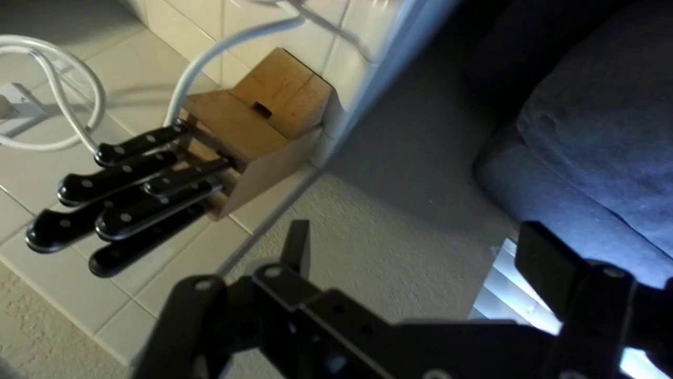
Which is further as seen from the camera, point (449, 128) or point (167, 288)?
point (449, 128)

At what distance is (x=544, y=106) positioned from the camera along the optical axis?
0.470 m

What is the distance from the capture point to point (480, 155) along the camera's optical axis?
64.9cm

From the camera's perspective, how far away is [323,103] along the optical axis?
476 mm

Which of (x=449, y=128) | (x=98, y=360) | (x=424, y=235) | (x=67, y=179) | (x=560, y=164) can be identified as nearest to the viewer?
(x=67, y=179)

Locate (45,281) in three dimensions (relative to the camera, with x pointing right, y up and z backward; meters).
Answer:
(-0.332, -0.103, -0.436)

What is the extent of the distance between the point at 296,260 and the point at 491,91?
630 millimetres

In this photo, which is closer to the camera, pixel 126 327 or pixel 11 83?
pixel 126 327

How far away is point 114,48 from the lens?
22.85 inches

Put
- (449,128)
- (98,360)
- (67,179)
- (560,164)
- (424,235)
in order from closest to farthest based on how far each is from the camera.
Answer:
(67,179), (98,360), (560,164), (424,235), (449,128)

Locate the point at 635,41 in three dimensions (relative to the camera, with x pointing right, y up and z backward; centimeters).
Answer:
(30.9, 15.6, -40.2)

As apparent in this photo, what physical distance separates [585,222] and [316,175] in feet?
1.306

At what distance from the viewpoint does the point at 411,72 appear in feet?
2.373

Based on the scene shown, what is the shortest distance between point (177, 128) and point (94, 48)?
344 mm

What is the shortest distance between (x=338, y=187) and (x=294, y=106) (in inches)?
7.23

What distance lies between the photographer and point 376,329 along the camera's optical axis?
0.277 ft

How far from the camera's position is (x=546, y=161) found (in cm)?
52.0

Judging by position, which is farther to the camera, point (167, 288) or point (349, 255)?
point (349, 255)

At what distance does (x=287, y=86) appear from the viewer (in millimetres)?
452

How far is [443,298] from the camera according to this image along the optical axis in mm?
564

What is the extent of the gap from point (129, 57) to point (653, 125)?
672 millimetres

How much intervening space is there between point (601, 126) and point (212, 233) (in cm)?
48.1

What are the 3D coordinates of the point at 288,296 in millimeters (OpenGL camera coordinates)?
(-13, -28, -102)
